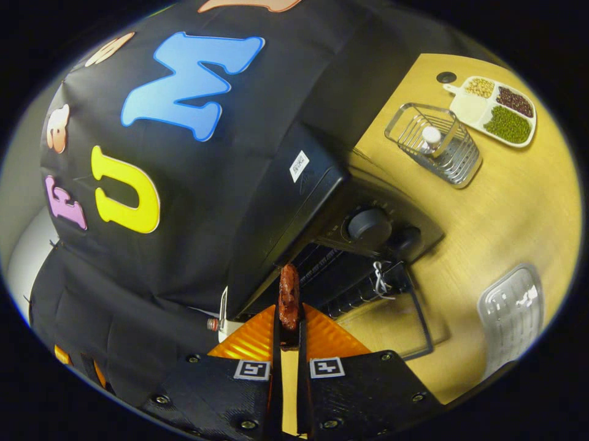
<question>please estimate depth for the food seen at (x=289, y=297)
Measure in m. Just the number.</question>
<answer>0.114</answer>
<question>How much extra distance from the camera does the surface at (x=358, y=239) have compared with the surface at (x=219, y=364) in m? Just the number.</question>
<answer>0.101</answer>
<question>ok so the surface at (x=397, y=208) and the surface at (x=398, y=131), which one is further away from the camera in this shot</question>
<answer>surface at (x=398, y=131)</answer>
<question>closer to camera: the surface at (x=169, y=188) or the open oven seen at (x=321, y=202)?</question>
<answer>open oven seen at (x=321, y=202)</answer>
